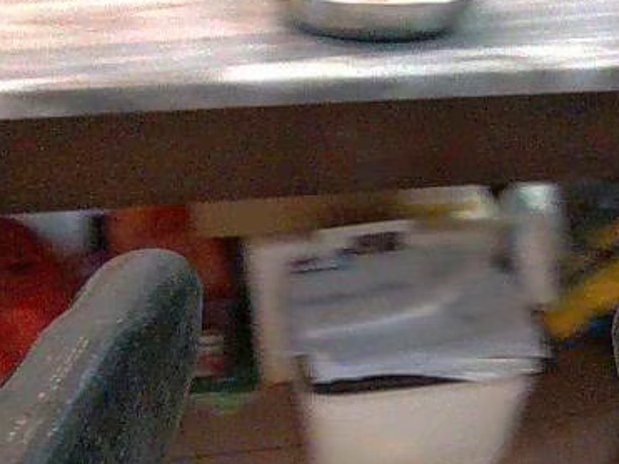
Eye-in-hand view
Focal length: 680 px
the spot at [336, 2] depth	40 centimetres
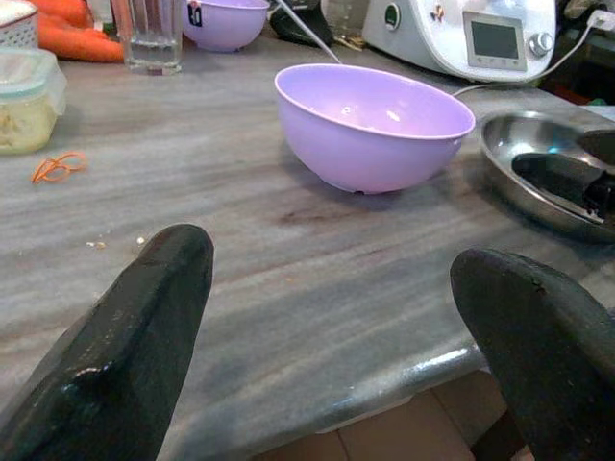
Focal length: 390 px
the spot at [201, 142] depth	31 centimetres
